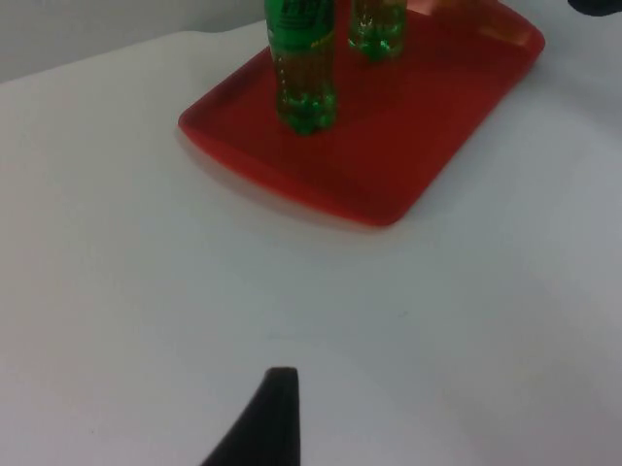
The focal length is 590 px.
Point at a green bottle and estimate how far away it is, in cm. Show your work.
Location: (301, 24)
Opposite edges: (274, 67), (332, 65)
Apparent size = √((332 − 274)² + (67 − 65)²) = 58 px
True size ≈ 5.4 cm
Depth = focal length × true size / apparent size = 590 × 5.4 / 58 = 54.9 cm
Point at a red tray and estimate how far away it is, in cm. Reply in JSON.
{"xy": [409, 109], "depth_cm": 61.6}
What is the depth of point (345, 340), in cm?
44.9
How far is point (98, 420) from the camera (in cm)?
41.5
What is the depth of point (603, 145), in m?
0.577
